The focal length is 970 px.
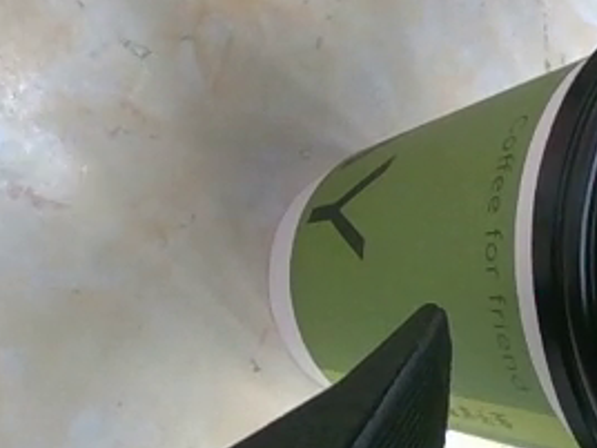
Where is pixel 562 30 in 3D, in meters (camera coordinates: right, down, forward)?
(0.084, -0.063, 0.301)

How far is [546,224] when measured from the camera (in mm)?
142

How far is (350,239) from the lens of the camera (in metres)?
0.202

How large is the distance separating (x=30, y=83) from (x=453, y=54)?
11.6 cm

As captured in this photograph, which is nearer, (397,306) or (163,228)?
(397,306)

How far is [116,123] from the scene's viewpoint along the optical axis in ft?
0.730

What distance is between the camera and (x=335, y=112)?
25.3 cm

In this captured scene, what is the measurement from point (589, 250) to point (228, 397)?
11.4 cm

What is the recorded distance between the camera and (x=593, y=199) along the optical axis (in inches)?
5.50

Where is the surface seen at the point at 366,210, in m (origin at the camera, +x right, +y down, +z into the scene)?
(0.014, -0.003, 0.199)

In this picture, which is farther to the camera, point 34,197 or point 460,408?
point 34,197

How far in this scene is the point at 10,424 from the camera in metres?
0.207

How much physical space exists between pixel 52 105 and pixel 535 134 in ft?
0.353

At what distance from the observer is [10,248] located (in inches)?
8.26

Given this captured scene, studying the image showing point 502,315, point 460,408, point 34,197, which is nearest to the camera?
point 502,315

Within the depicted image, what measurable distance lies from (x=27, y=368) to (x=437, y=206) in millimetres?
90

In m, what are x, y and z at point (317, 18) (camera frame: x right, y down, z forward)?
(0.006, -0.052, 0.251)

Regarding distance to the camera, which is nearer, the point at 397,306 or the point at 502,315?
the point at 502,315

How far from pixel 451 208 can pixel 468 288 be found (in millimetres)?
17

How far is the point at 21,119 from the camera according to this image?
0.212 m

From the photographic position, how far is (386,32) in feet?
0.861

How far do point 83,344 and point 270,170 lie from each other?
2.28 inches

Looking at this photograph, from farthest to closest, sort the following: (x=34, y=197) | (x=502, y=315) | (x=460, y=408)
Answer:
(x=34, y=197) > (x=460, y=408) > (x=502, y=315)
